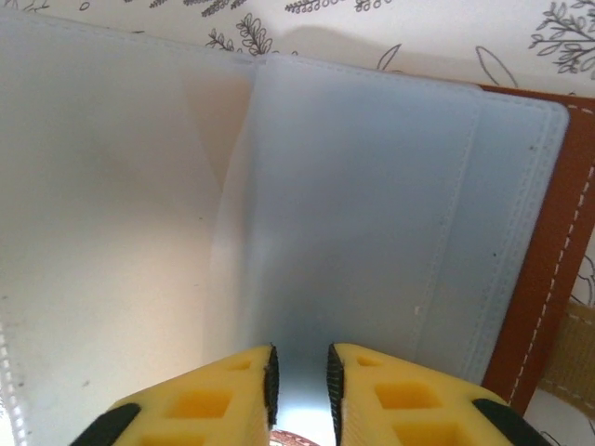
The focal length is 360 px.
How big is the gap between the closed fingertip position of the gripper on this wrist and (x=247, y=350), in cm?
1.7

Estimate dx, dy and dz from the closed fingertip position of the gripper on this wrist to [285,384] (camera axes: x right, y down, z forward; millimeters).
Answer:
(-5, 7, 2)

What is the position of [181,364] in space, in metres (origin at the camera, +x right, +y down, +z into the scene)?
(-0.035, 0.042, 0.108)

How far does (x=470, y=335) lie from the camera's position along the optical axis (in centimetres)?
8.3

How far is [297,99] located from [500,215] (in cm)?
5.1

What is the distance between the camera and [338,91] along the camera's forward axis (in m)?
0.081

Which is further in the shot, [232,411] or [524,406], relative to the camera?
[524,406]

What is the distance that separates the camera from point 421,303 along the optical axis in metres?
0.083

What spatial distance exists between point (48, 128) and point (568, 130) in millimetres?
137

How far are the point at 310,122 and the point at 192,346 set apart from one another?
0.071 m

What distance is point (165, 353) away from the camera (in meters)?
0.109

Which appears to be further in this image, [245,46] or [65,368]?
[65,368]

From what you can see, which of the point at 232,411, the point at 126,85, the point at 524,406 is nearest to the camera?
the point at 232,411

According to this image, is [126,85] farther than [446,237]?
Yes

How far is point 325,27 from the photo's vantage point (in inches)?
3.53

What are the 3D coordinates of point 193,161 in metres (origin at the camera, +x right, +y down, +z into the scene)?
(-0.029, -0.017, 0.097)

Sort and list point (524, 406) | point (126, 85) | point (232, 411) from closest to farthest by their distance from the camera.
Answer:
1. point (232, 411)
2. point (524, 406)
3. point (126, 85)

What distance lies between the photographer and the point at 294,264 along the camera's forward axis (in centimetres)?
8.9

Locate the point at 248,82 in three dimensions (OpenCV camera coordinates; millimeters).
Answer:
(-13, -37, 94)

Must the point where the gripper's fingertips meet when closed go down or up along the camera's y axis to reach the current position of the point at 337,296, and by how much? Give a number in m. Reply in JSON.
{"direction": "up", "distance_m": 0.018}

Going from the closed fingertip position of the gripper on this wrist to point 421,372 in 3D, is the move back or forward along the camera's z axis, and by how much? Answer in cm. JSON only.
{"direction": "back", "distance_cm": 2.0}

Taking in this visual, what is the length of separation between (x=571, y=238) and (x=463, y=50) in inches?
1.84

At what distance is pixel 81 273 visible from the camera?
0.112 m

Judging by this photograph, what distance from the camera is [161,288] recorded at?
105 mm

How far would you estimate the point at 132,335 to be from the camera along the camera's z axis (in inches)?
4.37

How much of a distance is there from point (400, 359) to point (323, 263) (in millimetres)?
27
